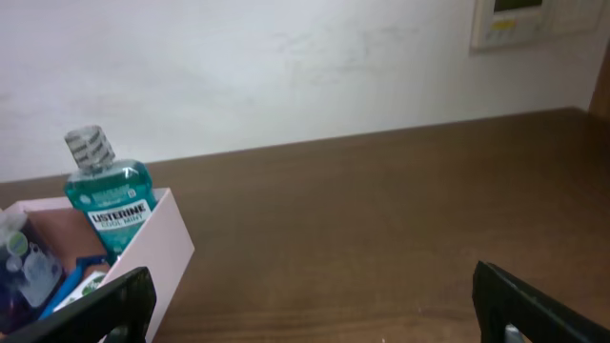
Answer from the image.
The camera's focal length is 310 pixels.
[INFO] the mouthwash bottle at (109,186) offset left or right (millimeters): 192 to the left
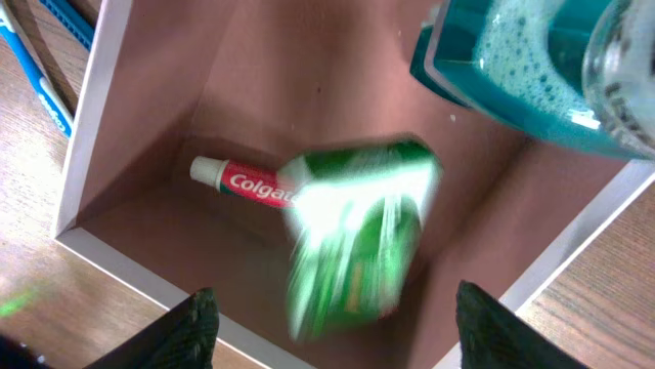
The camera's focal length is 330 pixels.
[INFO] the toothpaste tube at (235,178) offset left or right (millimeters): 57 to the left
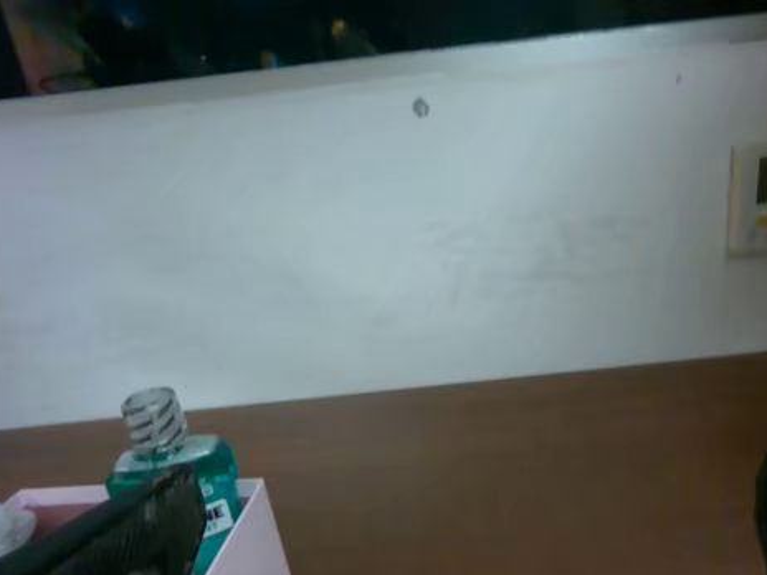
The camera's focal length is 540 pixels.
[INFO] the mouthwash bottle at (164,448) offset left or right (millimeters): 190 to the left
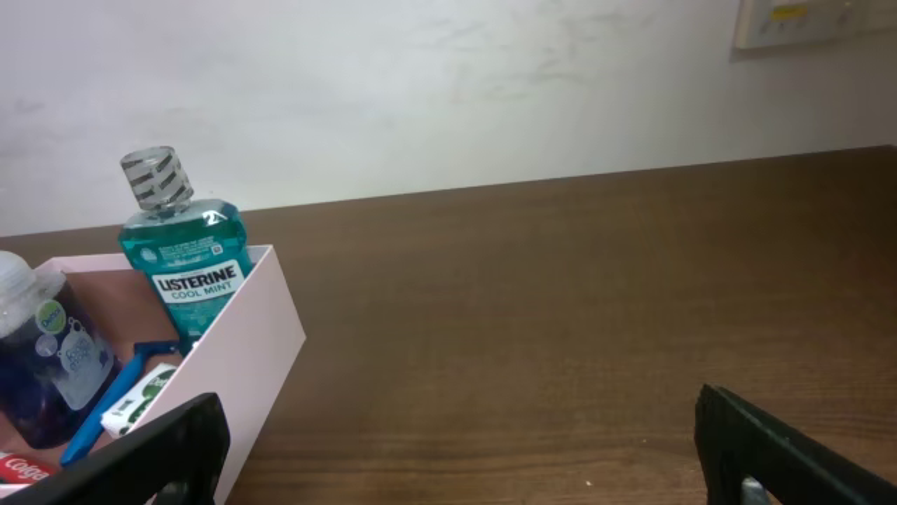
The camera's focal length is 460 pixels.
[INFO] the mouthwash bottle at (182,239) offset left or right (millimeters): 174 to the left
